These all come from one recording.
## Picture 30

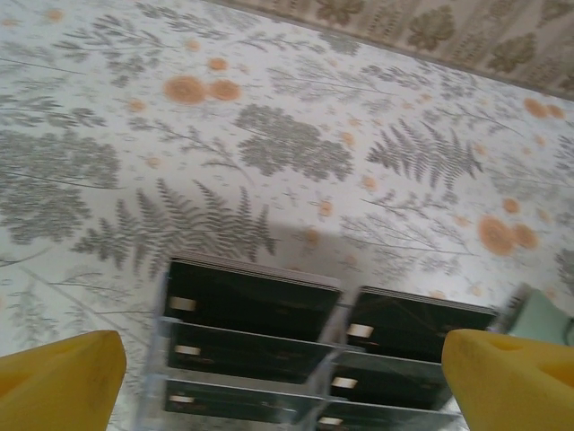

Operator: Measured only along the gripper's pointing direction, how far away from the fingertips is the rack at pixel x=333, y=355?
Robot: ~6.8 centimeters.
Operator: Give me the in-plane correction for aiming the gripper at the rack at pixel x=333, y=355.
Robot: Right: 2.2 centimeters, down: 7.9 centimeters.
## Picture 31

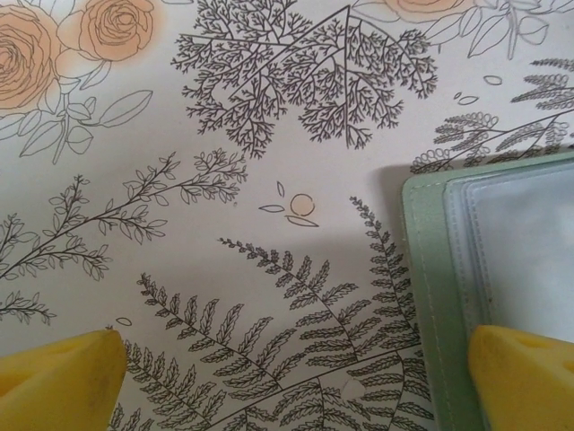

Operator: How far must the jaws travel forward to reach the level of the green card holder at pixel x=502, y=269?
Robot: ~1.0 centimeters.
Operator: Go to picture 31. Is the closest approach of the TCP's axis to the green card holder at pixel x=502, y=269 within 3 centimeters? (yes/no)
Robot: No.
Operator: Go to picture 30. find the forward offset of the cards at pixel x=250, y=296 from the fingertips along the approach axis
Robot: ~7.2 centimeters.
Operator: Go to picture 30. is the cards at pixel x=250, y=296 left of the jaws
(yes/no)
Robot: Yes.
